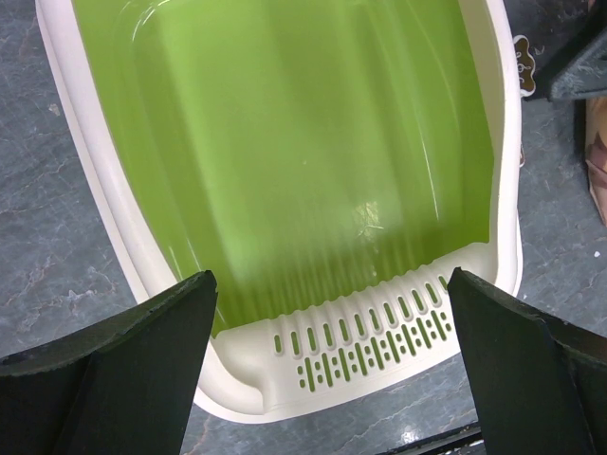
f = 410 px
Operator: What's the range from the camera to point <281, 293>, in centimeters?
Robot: 37.2 cm.
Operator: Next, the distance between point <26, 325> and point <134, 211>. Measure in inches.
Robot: 8.6 in.
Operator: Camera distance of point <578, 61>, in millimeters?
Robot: 252 mm.
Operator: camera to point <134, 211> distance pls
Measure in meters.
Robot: 0.209 m.
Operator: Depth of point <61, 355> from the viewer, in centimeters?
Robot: 7.8 cm.
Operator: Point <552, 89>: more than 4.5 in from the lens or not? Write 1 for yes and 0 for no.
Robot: 1
